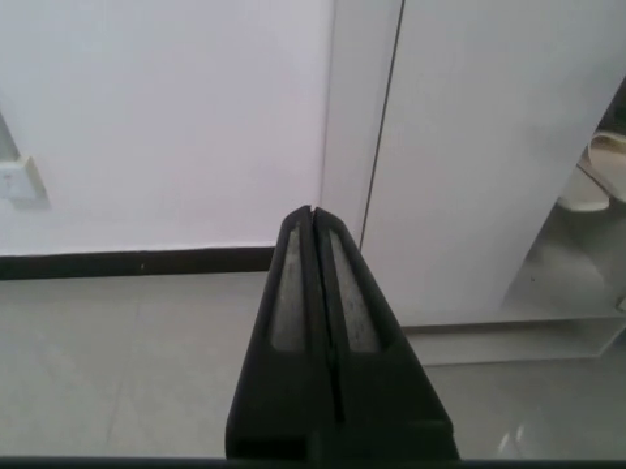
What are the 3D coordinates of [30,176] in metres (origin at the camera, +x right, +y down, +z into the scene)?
(-0.559, -0.115, 0.788)

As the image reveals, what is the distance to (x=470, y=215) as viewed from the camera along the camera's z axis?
0.642m

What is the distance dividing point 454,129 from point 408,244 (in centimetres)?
19.0

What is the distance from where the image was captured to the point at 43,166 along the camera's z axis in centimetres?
79.9

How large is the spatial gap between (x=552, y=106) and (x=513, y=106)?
2.05 inches

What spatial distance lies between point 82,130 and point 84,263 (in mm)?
336

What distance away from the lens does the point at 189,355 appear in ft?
2.879

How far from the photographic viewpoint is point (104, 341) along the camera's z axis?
87.6 cm

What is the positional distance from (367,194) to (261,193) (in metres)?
0.384

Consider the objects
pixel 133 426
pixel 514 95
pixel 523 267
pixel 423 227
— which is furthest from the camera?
pixel 523 267

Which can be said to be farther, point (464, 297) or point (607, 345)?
point (607, 345)

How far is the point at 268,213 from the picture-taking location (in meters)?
0.953

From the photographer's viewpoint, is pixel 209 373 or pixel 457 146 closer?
pixel 457 146

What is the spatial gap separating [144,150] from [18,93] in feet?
0.765

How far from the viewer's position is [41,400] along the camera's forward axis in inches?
30.78

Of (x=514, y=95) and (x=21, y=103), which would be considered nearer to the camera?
(x=514, y=95)

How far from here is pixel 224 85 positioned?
76.1 cm

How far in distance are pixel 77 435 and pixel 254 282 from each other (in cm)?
47.6

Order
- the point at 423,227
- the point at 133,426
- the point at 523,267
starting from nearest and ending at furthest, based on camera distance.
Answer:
the point at 423,227, the point at 133,426, the point at 523,267

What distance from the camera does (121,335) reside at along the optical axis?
0.891m

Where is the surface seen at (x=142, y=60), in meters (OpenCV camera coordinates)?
(-0.297, -0.303, 0.714)

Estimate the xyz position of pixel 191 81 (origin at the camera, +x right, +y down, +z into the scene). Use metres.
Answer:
(-0.221, -0.276, 0.749)

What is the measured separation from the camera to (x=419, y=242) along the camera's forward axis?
0.661 meters
